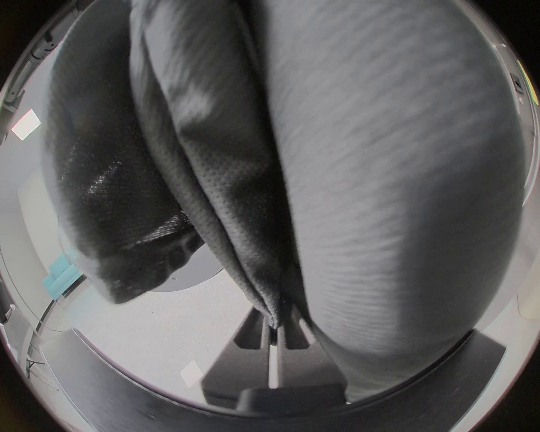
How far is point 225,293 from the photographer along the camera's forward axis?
20.81 inches

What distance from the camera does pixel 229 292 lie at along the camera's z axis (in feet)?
1.73

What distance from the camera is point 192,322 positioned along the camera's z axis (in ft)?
1.41

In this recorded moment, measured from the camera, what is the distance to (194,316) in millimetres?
455

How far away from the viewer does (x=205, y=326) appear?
0.40 m

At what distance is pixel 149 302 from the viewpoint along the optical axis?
0.60m

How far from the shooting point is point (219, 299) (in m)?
0.51
